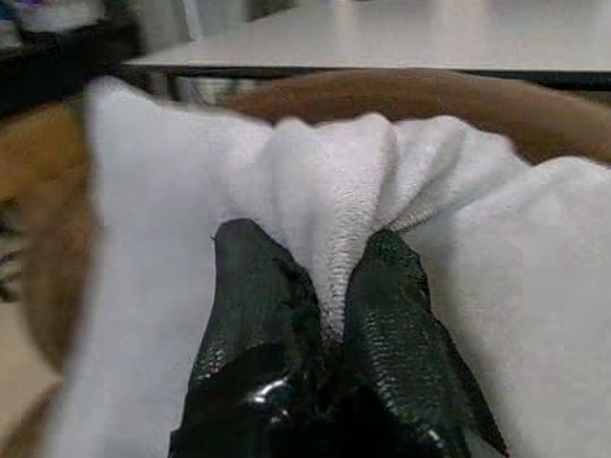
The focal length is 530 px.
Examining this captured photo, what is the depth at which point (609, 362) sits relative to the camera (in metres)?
0.09

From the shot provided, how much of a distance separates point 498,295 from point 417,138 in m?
0.03

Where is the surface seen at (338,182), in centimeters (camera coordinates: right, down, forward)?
(0.5, -0.7, 8.1)

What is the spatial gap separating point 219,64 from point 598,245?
2.944 feet

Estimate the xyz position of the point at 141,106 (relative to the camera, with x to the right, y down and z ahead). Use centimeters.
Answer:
(-4.6, -3.4, 14.4)

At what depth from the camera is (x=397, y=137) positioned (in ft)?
0.33

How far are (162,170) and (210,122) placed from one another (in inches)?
0.66

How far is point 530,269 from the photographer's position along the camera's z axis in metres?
0.10

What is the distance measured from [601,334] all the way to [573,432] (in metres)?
0.02

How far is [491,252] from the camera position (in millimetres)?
106

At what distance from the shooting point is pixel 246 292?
7.0 centimetres

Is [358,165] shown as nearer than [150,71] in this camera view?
Yes

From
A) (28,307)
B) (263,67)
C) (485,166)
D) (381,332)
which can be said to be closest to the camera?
(381,332)

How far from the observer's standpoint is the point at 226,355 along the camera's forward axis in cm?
6.3

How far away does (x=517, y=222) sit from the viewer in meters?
0.11

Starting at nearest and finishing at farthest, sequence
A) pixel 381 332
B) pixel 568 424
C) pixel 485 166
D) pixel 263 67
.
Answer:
pixel 381 332
pixel 568 424
pixel 485 166
pixel 263 67

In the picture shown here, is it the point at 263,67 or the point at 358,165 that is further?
the point at 263,67

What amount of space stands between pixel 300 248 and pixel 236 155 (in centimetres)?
3.6

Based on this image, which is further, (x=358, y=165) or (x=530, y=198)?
(x=530, y=198)

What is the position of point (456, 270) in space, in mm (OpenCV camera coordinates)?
(29, 8, 107)

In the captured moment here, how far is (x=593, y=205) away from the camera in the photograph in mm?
103

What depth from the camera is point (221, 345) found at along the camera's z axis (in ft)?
0.21

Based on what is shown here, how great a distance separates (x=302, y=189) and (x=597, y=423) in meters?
0.06
